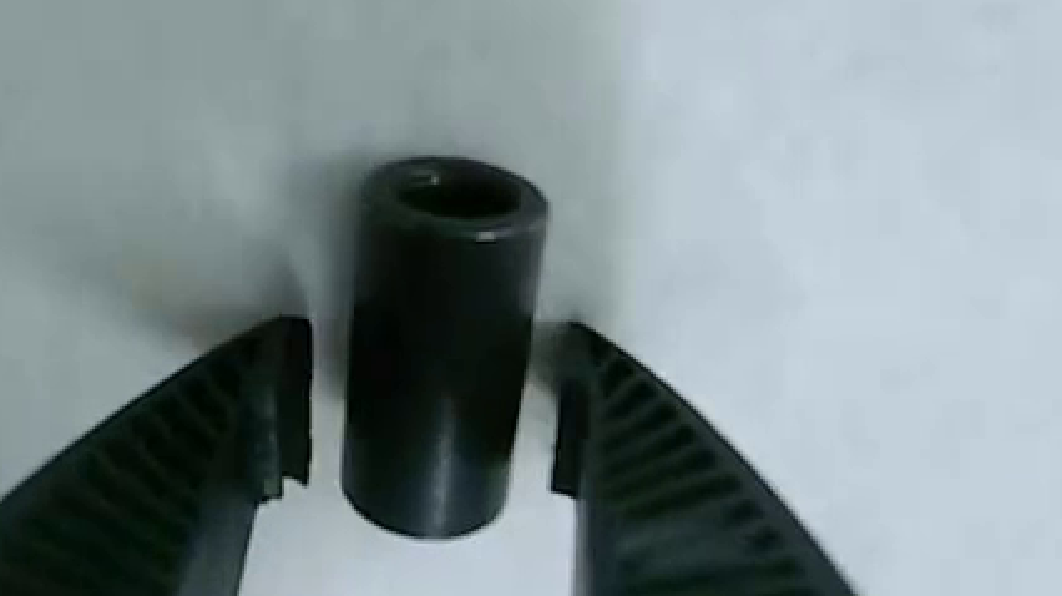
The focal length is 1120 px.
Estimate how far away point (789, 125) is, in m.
0.129
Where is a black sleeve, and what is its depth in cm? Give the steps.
Location: (444, 350)
Endpoints: (425, 536), (458, 158)
Apparent size = √((458 − 425)² + (536 − 158)²) = 379 px
Actual size ≈ 4.4 cm
Distance = focal length × actual size ÷ apparent size = 1120 × 4.4 ÷ 379 = 13.0 cm
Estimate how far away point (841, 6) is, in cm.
12.3
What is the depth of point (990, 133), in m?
0.129
